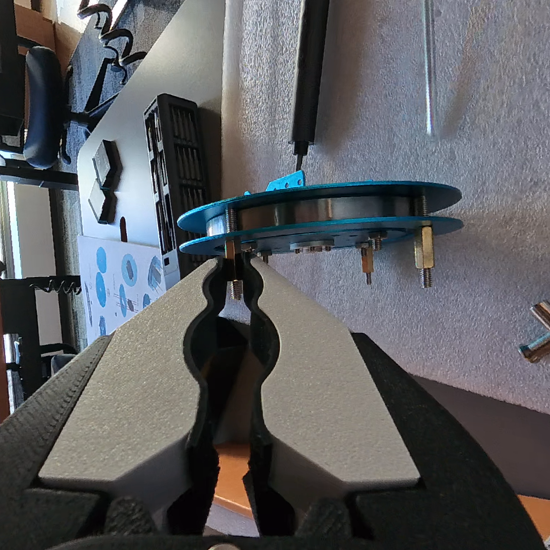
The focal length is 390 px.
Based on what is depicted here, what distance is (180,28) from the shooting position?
38.3cm

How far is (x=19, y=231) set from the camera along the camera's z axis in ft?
9.495

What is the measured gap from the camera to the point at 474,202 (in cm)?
19.1

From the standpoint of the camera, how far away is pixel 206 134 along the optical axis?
1.158 feet

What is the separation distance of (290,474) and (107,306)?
516 mm

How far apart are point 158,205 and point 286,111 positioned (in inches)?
5.52

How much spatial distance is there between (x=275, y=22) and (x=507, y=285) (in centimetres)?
23.0

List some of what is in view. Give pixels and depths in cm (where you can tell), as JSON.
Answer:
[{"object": "black bit case", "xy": [180, 178], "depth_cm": 33.2}, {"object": "brass standoff", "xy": [233, 264]}, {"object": "blue two-disc assembly", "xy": [318, 218], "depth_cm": 12.8}]

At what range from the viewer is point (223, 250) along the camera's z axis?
0.161m

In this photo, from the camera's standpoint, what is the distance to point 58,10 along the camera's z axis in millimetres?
2911

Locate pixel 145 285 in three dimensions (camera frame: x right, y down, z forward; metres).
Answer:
(-0.154, 0.013, 0.442)

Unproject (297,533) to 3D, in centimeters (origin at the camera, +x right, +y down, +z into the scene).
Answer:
(0.3, 3.8, 5.6)

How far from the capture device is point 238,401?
0.326m

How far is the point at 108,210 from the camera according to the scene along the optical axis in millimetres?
530
